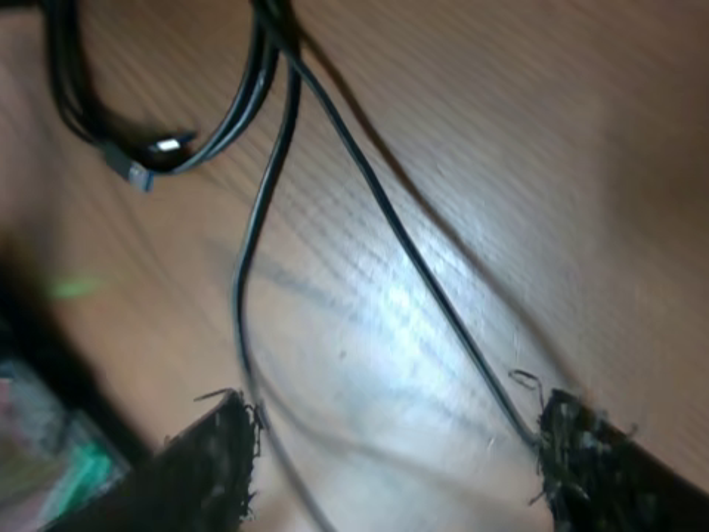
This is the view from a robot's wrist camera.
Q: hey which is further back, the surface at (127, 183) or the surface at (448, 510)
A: The surface at (127, 183)
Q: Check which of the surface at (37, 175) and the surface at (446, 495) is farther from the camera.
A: The surface at (37, 175)
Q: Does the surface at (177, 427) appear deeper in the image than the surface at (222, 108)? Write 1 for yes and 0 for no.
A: 1
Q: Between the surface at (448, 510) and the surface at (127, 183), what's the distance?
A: Approx. 9.7in
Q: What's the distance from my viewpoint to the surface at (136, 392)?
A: Approx. 12.8in
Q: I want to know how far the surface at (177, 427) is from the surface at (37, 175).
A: Approx. 7.4in
